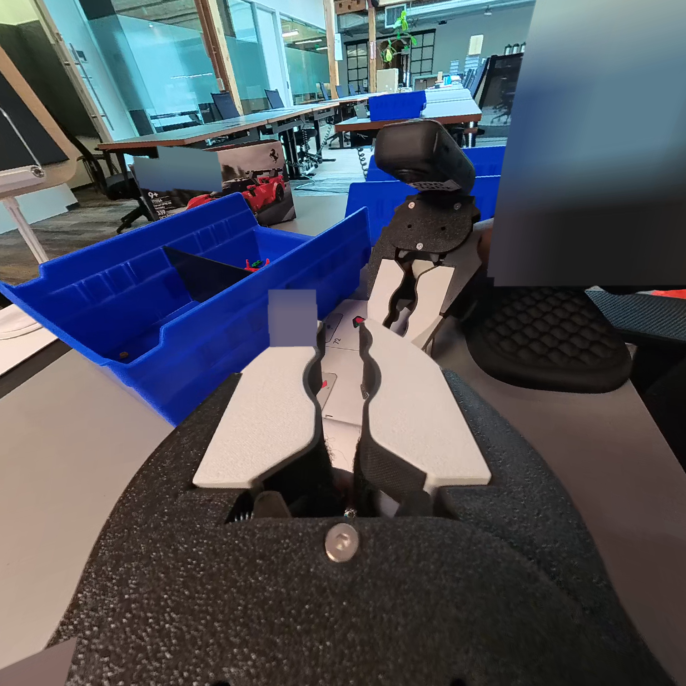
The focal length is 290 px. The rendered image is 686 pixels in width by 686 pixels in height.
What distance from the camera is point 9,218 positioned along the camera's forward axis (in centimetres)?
323.5

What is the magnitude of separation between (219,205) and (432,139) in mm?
315

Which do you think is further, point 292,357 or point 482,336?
point 482,336

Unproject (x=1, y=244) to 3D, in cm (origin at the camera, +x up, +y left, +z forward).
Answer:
(100.1, 348.5, 293.8)

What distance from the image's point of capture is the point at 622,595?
0.463 ft

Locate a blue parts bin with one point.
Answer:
[155,319]

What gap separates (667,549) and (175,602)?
0.778ft

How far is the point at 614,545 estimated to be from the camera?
15.6 cm

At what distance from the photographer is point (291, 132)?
369.0 cm

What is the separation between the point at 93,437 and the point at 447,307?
12.26 inches

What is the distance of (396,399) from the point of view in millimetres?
84

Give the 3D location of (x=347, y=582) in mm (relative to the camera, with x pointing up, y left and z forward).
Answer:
(-38, -1, 45)

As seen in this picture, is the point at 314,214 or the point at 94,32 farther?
the point at 94,32

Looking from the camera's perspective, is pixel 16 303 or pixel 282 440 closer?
pixel 282 440

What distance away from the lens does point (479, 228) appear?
0.867 ft

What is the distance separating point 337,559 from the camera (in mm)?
51

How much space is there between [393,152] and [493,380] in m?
0.194

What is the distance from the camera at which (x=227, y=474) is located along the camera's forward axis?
0.065 meters
